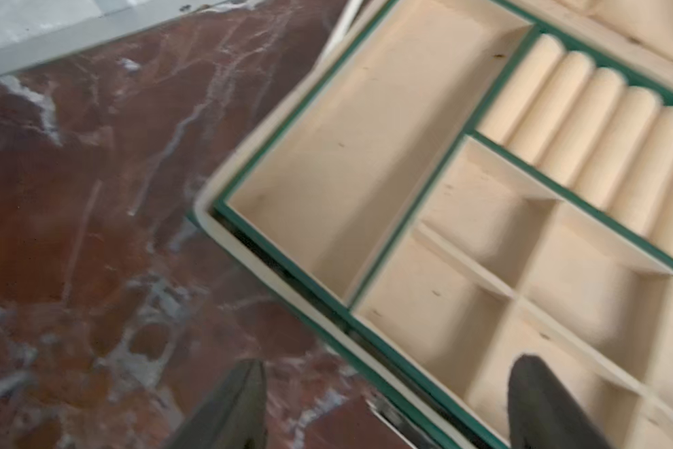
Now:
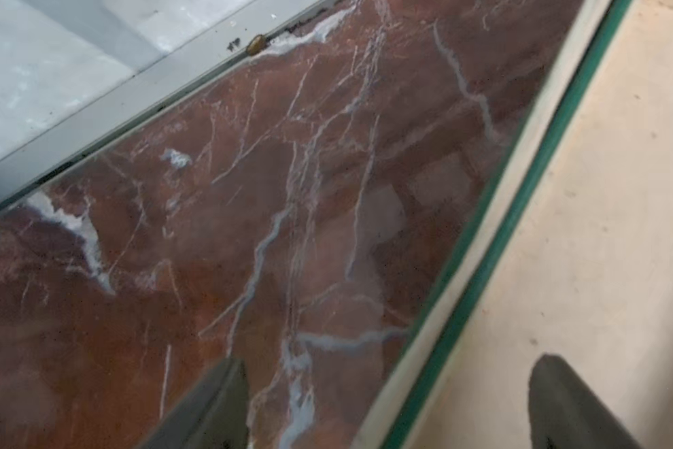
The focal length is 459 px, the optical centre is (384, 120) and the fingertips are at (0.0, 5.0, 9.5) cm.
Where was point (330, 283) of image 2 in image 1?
[227, 149]
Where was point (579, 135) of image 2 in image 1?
[384, 52]
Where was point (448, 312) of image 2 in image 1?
[296, 102]
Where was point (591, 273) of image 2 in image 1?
[376, 115]
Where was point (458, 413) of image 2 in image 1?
[293, 169]
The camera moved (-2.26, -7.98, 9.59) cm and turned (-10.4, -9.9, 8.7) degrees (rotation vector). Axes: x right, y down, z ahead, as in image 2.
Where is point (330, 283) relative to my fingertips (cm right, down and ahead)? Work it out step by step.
Same point in image 1: (227, 149)
Lens distortion: small
Corrected for the turn = (227, 149) rotated by (10.4, 9.9, -8.7) degrees = (311, 83)
Shift in y = 83 - 283 = -200 px
Pixels from centre = 83 - 120 = -37 px
Depth = (focal length * move down - pixels from centre * move ahead) / shift = (459 * (-7.98) - (-37) * 9.59) / (-200) = (-3662.82 - (-354.83)) / (-200) = -3307.99 / (-200) = 16.5 cm
Right of the camera ~ -1.9 cm
Down from the camera ~ 5.5 cm
From the fingertips = (right, down, depth) - fingertips = (-1.9, 5.5, 16.5) - (0.0, 5.0, 9.5) = (-1.9, 0.5, 7.0) cm
Between the fingers? no
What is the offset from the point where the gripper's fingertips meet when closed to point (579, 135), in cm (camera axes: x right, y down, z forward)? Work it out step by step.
Same point in image 1: (384, 52)
Lens distortion: small
Corrected for the turn = (384, 52) rotated by (10.4, 9.9, -8.7) degrees = (448, -43)
Shift in y = -43 - 135 = -178 px
Pixels from centre = -43 - 120 = -163 px
Depth = (focal length * move down - pixels from centre * move ahead) / shift = (459 * (-7.98) - (-163) * 9.59) / (-178) = (-3662.82 - (-1563.17)) / (-178) = -2099.65 / (-178) = 11.8 cm
Right of the camera = (x - centre x) * depth / focal length = (579 - 384) * 11.8 / 459 = 5.0 cm
Down from the camera = (y - centre y) * depth / focal length = (135 - 120) * 11.8 / 459 = 0.4 cm
From the fingertips = (right, down, depth) - fingertips = (5.0, 0.4, 11.8) - (0.0, 5.0, 9.5) = (5.0, -4.6, 2.3) cm
Between the fingers? no
